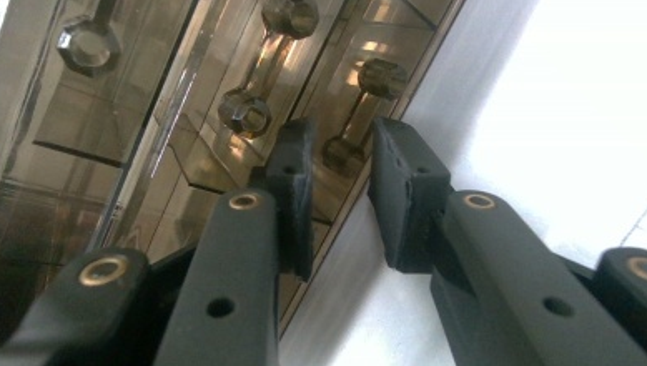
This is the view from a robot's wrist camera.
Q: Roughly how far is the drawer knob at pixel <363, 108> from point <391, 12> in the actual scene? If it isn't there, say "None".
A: Just about 1.1 inches.
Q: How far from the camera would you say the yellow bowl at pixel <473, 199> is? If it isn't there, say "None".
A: None
